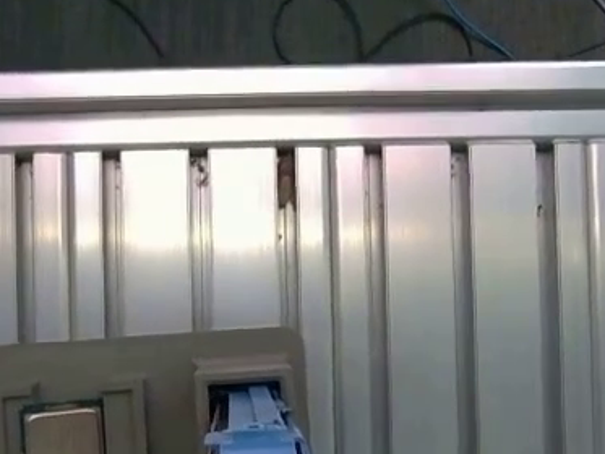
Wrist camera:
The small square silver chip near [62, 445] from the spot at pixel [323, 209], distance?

15.5 centimeters

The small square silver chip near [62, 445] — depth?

25.5 centimeters

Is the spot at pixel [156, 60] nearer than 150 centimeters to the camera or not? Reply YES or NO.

YES

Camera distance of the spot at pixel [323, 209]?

30.0 centimeters

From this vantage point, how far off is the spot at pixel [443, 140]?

31.0 centimeters

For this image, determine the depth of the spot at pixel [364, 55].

120.2 centimeters

